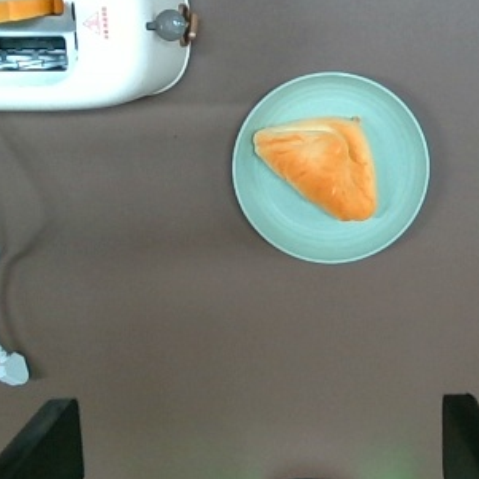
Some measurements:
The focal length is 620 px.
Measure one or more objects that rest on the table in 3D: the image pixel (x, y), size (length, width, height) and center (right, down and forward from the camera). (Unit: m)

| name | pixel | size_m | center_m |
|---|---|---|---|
| light green plate | [288, 223] | [0.197, 0.195, 0.016] | [0.094, -0.071, 0.625] |

